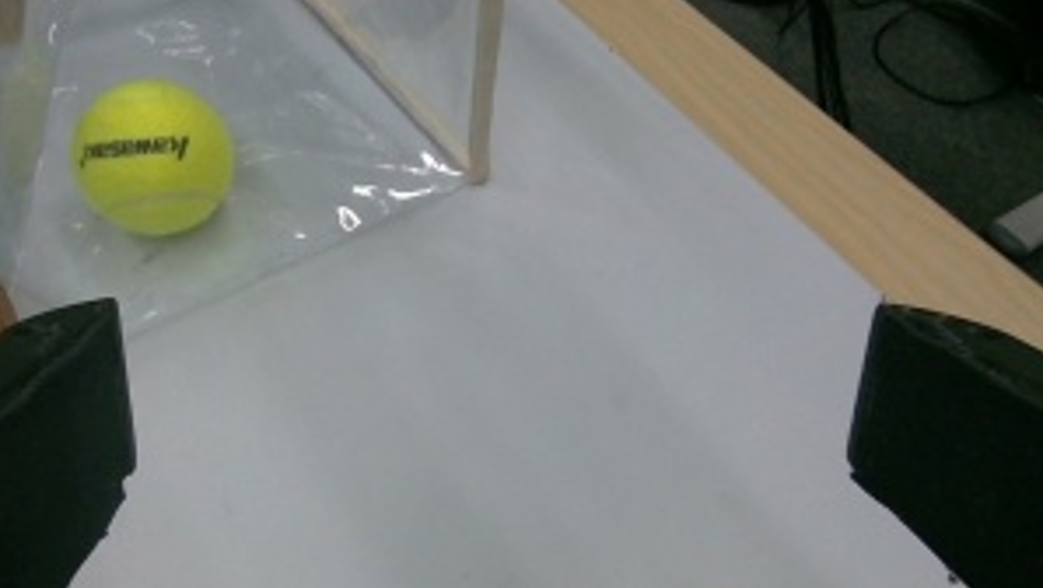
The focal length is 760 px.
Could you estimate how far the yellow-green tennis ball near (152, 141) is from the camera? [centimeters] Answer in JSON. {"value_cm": 30.3}
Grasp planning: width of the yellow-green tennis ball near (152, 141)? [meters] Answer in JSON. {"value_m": 0.064}
